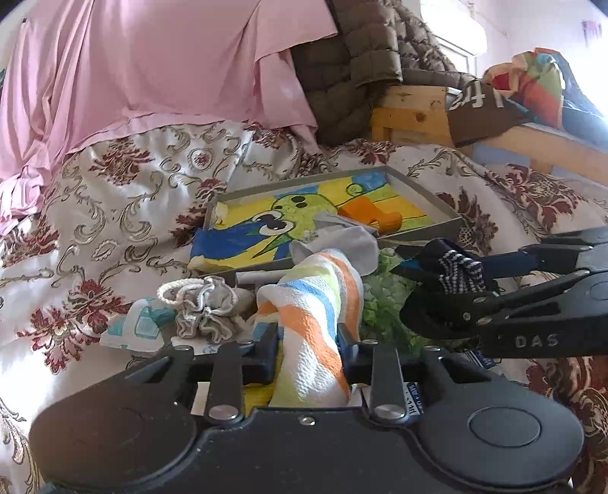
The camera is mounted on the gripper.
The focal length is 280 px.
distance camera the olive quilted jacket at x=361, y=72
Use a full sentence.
The camera is separated from the olive quilted jacket at x=361, y=72 by 597 mm.
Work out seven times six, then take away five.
Thirty-seven
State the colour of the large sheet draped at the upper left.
The large draped sheet is pink.
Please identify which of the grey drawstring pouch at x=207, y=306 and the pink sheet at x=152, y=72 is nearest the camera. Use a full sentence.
Of the grey drawstring pouch at x=207, y=306 and the pink sheet at x=152, y=72, the one in front from the camera's view is the grey drawstring pouch.
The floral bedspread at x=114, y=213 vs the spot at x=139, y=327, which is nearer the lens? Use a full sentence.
Between the spot at x=139, y=327 and the floral bedspread at x=114, y=213, the nearer to the camera turns out to be the spot at x=139, y=327.
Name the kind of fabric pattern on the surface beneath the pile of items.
Floral, with scrolling leaves
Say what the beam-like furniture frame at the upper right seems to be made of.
It seems to be made of wood.
